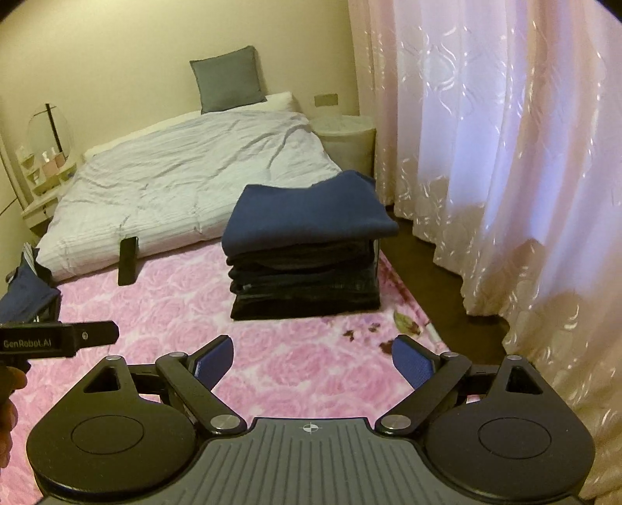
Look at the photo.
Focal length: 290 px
depth order the point at (292, 122) vs the point at (182, 285) - farther - the point at (292, 122)
straight-line distance the point at (320, 185) to the point at (250, 98) - 51.1 inches
the point at (437, 96) camera depth - 40.1 inches
the point at (320, 185) depth estimate - 26.3 inches
3D dist the point at (534, 292) to the point at (292, 122) - 53.1 inches
lens-to-point at (534, 292) distance - 31.0 inches
distance camera to the point at (128, 272) - 32.3 inches
